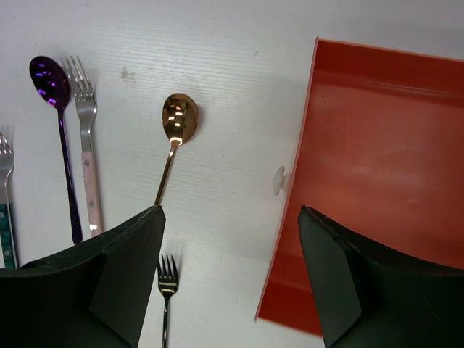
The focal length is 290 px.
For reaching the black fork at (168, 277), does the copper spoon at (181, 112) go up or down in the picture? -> down
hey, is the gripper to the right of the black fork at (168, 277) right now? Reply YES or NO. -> YES
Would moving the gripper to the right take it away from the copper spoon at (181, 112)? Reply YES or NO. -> YES
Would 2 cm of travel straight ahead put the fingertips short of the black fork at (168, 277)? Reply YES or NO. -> YES
